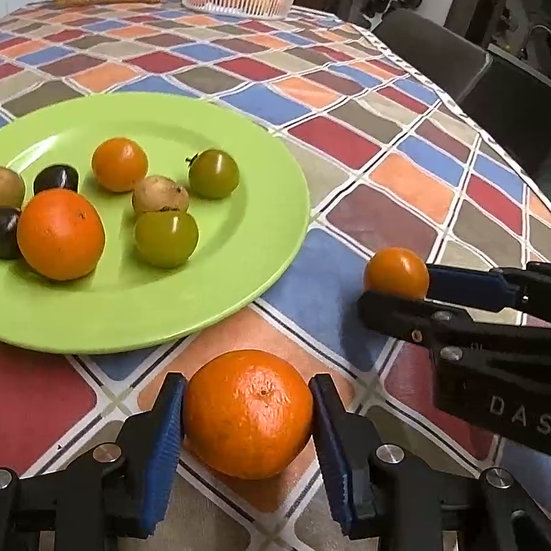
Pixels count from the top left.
How much jaw opening does the green fruit near (165,238) require in mm? Answer in JSON.
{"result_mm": 28}

Which of the small orange near (246,403) and the green fruit near (165,238) is the camera farther from? Answer in JSON.
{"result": "green fruit"}

Give the 3D distance separating the small orange near (246,403) and the green plate near (131,304). [mm] Answer in JSON.
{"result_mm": 71}

